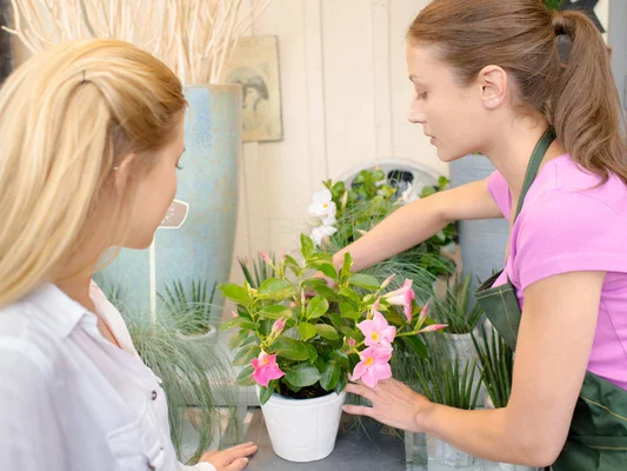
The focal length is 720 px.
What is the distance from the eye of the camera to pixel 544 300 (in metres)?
1.07

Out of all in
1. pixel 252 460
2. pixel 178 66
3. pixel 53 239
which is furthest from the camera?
pixel 178 66

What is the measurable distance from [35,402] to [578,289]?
749mm

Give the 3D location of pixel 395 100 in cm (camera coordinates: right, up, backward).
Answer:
(29, 47, -252)

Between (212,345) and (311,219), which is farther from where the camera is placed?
(311,219)

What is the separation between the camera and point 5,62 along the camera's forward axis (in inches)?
95.2

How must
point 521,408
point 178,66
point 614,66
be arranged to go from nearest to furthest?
1. point 521,408
2. point 178,66
3. point 614,66

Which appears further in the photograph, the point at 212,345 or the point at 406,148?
the point at 406,148

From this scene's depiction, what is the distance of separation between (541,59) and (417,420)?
656mm

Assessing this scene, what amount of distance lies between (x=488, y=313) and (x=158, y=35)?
1154 millimetres

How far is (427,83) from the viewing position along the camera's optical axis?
124 cm

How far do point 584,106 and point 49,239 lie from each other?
0.87m

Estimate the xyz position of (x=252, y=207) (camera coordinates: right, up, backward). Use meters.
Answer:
(-0.22, 0.10, -2.65)

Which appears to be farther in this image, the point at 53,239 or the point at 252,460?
the point at 252,460

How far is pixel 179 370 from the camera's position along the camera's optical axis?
142cm

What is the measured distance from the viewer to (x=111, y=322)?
3.46 ft

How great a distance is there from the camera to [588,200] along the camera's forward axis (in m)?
1.10

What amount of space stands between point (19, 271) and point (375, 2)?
6.40ft

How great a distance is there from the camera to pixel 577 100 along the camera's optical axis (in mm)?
1207

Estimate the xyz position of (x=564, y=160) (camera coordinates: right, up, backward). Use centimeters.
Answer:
(41, 12, -118)

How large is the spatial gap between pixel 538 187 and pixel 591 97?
19 cm

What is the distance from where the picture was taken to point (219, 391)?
1.48 metres

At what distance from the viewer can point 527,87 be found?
1216 millimetres
